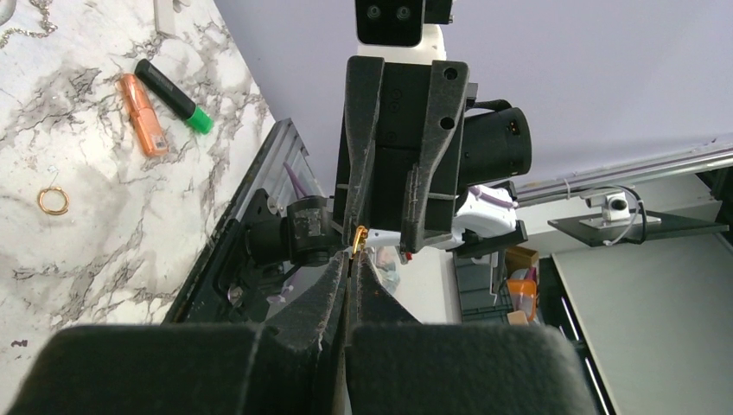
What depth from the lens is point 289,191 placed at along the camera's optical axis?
0.69 metres

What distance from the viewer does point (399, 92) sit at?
8.53 inches

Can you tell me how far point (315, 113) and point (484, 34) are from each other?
33.8cm

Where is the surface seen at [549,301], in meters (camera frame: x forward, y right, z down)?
(2.986, 1.438, 0.717)

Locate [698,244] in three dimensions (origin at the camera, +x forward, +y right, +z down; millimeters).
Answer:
(2838, 2524, 248)

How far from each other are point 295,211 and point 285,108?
32.8 centimetres

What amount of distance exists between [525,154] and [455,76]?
0.371 ft

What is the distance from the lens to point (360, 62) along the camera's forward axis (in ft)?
0.70

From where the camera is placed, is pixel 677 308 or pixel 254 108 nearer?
pixel 254 108

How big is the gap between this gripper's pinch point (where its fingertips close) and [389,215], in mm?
81

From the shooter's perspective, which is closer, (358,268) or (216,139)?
(358,268)

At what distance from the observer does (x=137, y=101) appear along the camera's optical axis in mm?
380

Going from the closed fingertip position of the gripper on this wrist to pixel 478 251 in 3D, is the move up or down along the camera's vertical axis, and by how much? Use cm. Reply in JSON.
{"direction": "down", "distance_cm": 4.0}

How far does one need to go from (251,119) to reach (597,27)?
58.3 centimetres

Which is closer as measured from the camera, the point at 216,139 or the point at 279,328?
the point at 279,328

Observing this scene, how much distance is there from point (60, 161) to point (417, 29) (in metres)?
0.30

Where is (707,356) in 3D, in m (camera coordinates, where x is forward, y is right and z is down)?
(2.325, 2.118, 0.908)

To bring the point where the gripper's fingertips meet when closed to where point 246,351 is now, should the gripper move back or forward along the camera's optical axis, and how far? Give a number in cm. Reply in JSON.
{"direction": "back", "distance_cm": 11.6}

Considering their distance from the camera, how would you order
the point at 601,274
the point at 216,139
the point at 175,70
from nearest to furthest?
the point at 175,70
the point at 216,139
the point at 601,274

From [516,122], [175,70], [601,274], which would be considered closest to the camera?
[516,122]

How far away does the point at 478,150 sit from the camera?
28.9 centimetres

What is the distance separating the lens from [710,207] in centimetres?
277.6

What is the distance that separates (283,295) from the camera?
0.59 metres

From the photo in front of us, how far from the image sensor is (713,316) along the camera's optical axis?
2468 mm

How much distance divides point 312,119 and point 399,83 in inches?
22.04

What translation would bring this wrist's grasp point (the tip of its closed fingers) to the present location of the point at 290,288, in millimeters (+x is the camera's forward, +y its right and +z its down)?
(465, -123, 107)

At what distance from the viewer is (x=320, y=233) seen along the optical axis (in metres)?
0.47
